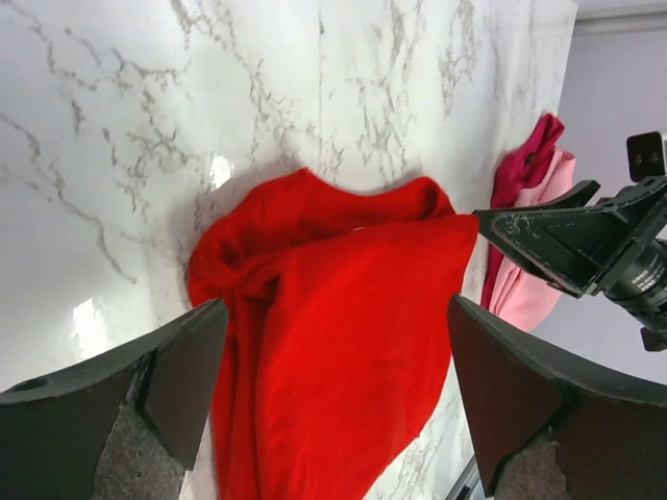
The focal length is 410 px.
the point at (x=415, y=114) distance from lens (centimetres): 29
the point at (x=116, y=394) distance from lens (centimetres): 7
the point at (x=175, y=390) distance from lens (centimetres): 10
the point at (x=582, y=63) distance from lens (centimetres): 62
